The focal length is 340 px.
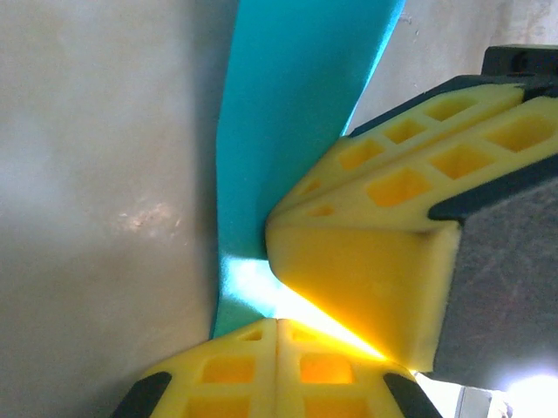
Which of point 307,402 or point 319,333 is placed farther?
point 319,333

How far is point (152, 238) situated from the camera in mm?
60

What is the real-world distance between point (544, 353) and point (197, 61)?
0.275ft

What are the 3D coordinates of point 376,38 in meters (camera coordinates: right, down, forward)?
(0.026, -0.044, 0.086)

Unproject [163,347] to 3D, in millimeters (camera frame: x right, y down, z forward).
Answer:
(-22, 27, 69)

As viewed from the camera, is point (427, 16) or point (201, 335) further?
point (427, 16)

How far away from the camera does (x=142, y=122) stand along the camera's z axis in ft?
0.177

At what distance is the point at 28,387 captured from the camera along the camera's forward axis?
51mm

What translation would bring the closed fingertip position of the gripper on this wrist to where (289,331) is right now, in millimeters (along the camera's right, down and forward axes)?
(3, -5, -11)

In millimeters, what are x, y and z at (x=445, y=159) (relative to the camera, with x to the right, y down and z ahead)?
(34, -10, 67)

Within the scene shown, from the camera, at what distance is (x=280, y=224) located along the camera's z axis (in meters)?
0.073

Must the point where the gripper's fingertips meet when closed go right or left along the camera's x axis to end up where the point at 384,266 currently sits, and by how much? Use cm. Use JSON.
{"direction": "right", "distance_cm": 1.8}

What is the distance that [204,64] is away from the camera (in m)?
0.059

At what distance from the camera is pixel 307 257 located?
71 millimetres

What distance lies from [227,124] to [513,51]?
3.60 inches

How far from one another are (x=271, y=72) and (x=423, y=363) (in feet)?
0.207

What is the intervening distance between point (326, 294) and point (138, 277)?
3.7 cm

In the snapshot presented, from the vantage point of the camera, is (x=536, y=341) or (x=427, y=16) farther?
(x=427, y=16)

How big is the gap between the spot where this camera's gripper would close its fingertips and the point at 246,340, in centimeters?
1.7

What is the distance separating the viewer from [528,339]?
6.3 centimetres

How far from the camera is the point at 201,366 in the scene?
6.8cm

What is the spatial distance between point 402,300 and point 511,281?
0.058 feet

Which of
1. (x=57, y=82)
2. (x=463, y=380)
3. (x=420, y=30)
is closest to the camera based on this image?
(x=57, y=82)

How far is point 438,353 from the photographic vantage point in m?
0.063

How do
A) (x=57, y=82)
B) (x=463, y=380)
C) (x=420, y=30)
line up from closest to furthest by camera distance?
(x=57, y=82), (x=463, y=380), (x=420, y=30)

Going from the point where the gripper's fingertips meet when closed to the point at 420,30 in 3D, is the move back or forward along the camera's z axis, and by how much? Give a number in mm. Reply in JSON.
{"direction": "forward", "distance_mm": 23}
